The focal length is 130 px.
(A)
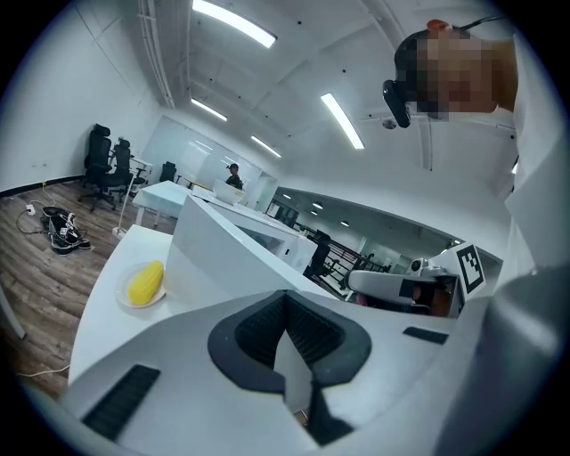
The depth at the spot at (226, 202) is 0.37 m.
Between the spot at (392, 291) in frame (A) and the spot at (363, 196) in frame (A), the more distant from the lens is the spot at (363, 196) in frame (A).
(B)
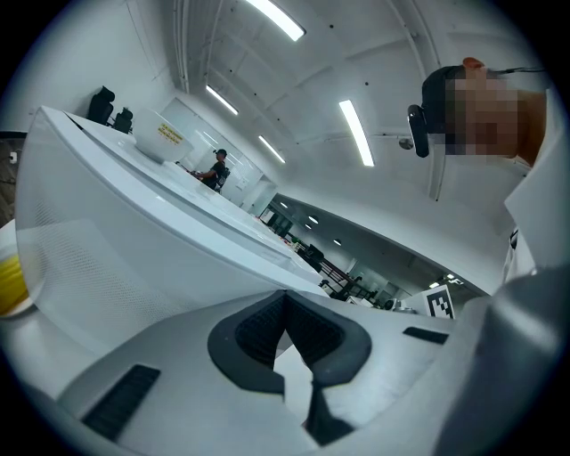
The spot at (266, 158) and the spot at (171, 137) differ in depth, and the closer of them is the spot at (171, 137).
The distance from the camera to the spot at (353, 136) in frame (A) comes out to 1.94 m.
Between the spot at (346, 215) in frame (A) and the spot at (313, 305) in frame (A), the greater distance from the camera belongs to the spot at (346, 215) in frame (A).
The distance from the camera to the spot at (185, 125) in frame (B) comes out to 3.22 m.
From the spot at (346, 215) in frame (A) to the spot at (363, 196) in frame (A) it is 2.65 m.
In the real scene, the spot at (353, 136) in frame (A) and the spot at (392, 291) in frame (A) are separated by 2.67 m, point to point.
